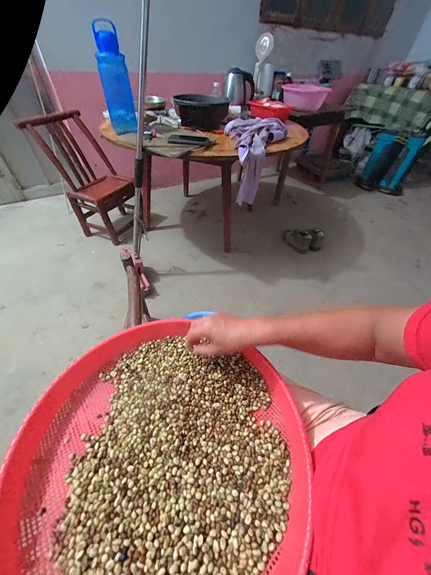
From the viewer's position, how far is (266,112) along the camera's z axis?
125.0 centimetres

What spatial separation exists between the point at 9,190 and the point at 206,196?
153.1cm

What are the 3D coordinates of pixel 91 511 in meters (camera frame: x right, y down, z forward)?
(-0.183, 0.330, 0.324)

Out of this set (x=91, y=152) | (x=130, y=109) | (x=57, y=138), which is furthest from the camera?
(x=91, y=152)

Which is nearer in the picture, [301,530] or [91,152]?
[301,530]

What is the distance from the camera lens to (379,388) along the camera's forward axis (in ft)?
2.590

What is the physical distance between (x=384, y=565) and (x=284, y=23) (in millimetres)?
2104

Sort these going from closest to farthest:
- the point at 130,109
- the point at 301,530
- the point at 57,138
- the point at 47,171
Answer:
the point at 301,530 < the point at 130,109 < the point at 57,138 < the point at 47,171

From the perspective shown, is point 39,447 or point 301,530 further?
point 39,447

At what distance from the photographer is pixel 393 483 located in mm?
192

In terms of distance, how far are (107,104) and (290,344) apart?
3.886ft

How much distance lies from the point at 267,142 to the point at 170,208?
1183mm

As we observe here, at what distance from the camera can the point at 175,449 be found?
38.1 cm

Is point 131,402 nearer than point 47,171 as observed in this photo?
Yes

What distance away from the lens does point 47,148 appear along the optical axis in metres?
1.152

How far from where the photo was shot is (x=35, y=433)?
379 mm

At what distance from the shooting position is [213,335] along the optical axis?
15.83 inches

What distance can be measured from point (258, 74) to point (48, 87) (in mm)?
1425

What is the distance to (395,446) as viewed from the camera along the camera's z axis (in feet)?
0.677

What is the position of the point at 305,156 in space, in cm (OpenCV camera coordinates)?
(94.5, -137.9, 230.7)

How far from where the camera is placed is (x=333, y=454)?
306 mm

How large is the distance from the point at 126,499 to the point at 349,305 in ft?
4.026

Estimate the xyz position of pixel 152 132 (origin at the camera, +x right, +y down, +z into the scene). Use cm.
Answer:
(-26.9, -65.6, 92.8)
